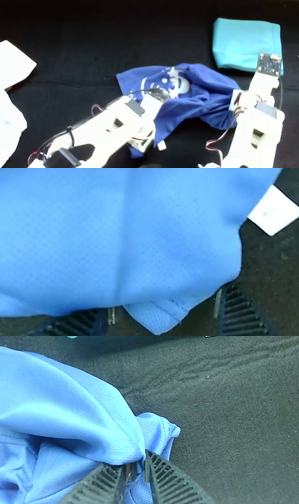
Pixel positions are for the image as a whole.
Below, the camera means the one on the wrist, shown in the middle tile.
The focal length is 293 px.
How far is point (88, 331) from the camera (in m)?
0.10
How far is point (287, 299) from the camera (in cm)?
13.2
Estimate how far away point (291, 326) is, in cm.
14.0
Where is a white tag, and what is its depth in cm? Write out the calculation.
Location: (275, 211)
Endpoints: (262, 229), (288, 198)
Size in the image = √((288 − 262)² + (229 − 198)²) = 40 px
Real size ≈ 1.5 cm
Depth = focal length × real size / size in the image = 293 × 1.5 / 40 = 11.0 cm
